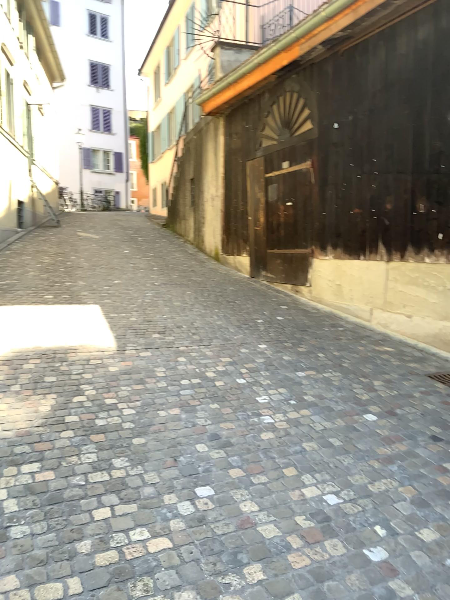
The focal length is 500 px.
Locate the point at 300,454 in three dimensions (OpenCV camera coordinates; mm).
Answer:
(456, 963, 3072)

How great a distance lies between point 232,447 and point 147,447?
0.52 meters

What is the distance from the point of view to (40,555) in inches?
83.8

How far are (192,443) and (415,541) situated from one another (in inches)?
53.9

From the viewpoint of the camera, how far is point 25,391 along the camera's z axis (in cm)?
369

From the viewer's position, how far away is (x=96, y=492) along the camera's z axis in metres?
2.58

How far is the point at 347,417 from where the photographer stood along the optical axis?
363 cm

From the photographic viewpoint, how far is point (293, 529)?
93.7 inches

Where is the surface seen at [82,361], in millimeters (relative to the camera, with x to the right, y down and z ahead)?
(-1262, 550, 4379)

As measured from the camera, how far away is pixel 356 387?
13.8 ft

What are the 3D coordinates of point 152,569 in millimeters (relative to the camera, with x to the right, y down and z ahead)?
(-307, 1130, 2080)

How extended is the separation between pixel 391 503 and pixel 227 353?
244cm

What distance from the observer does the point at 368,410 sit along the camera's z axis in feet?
12.3

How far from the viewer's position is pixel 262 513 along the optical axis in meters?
2.48

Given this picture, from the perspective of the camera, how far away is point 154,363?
446 centimetres

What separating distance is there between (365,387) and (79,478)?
8.19ft

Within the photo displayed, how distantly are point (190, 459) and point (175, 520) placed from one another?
550 mm
